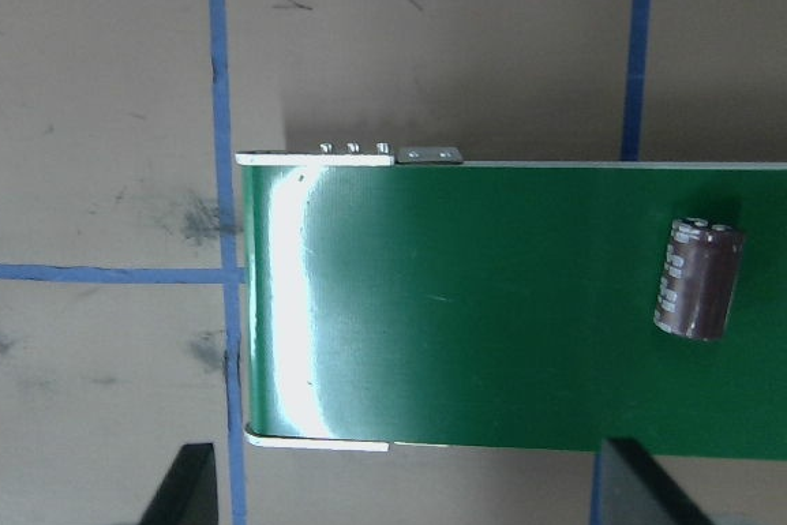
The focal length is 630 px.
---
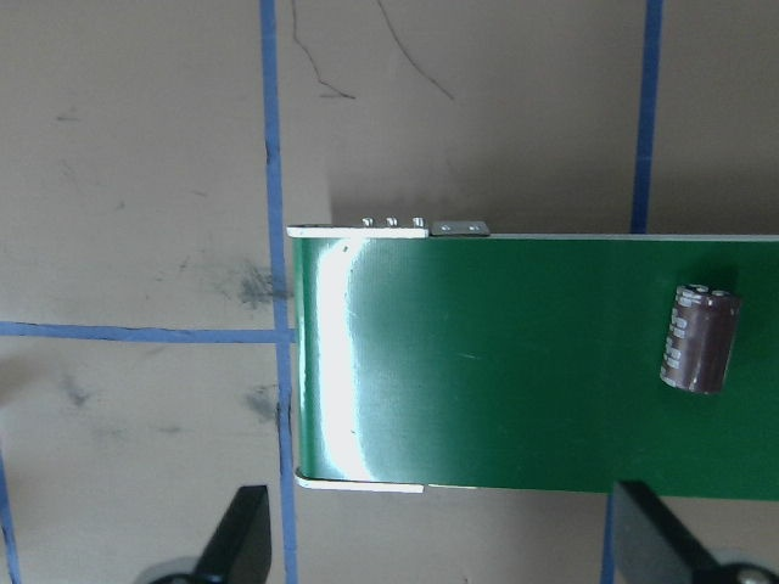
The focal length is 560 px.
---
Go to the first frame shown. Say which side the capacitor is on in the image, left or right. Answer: Right.
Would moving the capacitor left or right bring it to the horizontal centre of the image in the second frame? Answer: Left.
